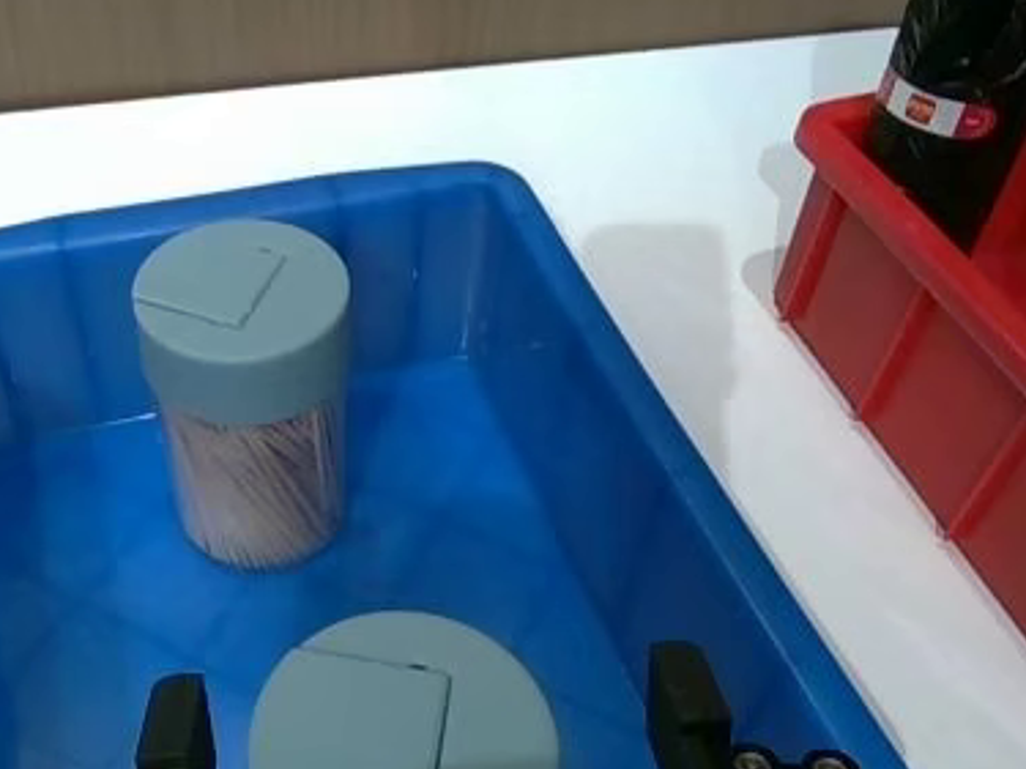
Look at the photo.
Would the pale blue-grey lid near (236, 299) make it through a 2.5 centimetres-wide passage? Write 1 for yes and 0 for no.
0
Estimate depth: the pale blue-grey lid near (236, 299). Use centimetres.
23.6
